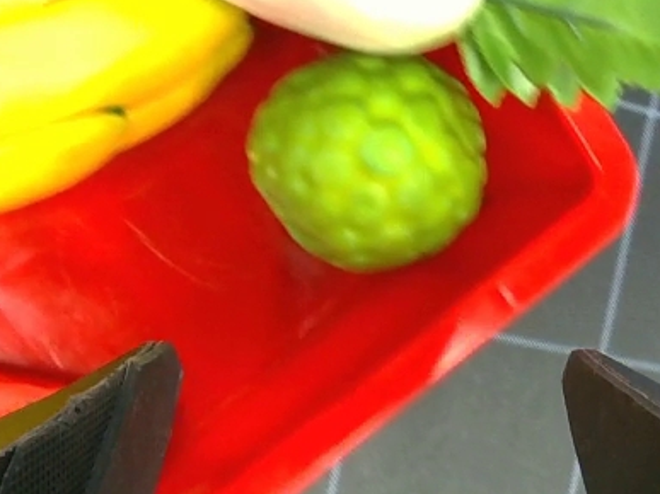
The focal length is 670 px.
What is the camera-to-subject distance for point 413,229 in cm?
19.8

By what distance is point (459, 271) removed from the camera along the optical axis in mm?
206

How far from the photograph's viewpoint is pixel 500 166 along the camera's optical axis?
222 millimetres

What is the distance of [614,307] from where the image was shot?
27.6cm

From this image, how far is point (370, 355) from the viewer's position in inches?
7.89

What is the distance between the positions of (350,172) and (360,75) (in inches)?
1.15

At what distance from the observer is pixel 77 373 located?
243mm

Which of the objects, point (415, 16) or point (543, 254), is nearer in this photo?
point (415, 16)

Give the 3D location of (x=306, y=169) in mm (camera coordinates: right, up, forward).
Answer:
(-7, 22, 195)

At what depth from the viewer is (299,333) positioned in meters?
0.252

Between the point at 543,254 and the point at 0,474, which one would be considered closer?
the point at 0,474

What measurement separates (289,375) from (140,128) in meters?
0.097

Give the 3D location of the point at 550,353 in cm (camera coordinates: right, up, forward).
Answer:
(9.2, -4.5, 27.2)

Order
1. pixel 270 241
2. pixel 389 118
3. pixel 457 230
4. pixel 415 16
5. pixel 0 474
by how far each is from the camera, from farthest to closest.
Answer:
pixel 270 241
pixel 457 230
pixel 389 118
pixel 415 16
pixel 0 474

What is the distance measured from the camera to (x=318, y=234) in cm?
20.6

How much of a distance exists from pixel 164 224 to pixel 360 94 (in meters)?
0.096

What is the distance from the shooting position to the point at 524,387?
0.270 metres

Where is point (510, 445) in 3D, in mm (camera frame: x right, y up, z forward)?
(75, -83, 269)

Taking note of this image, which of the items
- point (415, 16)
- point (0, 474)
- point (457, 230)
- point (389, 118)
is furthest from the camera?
point (457, 230)

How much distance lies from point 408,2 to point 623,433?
0.106 metres

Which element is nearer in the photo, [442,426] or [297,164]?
[297,164]

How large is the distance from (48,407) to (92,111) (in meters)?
0.102

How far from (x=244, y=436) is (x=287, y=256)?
7.2cm
